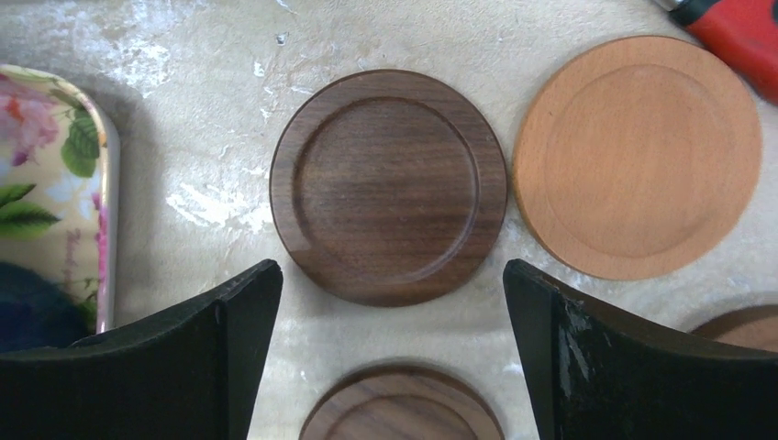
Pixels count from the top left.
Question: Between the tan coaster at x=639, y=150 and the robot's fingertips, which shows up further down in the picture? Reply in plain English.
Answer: In the picture, the robot's fingertips appear further down.

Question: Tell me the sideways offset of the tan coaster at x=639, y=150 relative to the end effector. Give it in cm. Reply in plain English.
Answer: My estimate is 9.1 cm to the right.

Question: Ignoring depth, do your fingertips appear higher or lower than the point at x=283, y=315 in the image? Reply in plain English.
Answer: In the image, the fingertips appear higher than the point at x=283, y=315.

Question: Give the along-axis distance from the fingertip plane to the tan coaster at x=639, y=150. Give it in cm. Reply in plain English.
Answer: That'd be 3.1 cm.

